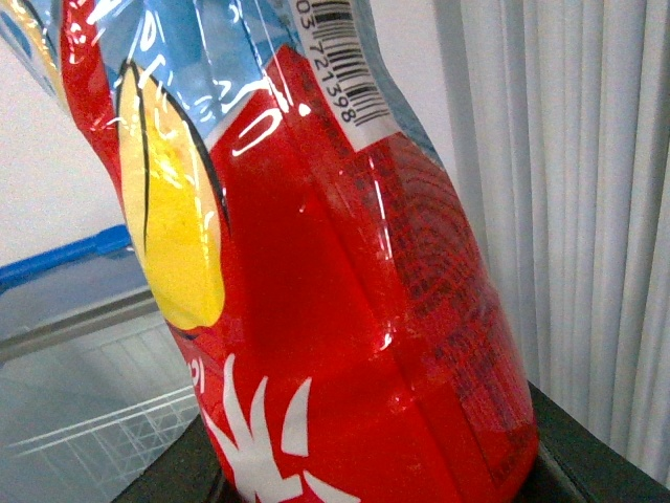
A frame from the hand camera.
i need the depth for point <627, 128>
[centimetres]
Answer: 34.3 cm
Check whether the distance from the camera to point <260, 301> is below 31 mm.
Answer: Nope
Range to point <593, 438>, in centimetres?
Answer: 6.7 cm
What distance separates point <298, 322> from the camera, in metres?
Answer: 0.061 m
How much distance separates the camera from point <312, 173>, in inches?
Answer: 2.3 in
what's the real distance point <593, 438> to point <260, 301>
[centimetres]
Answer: 5.8 cm
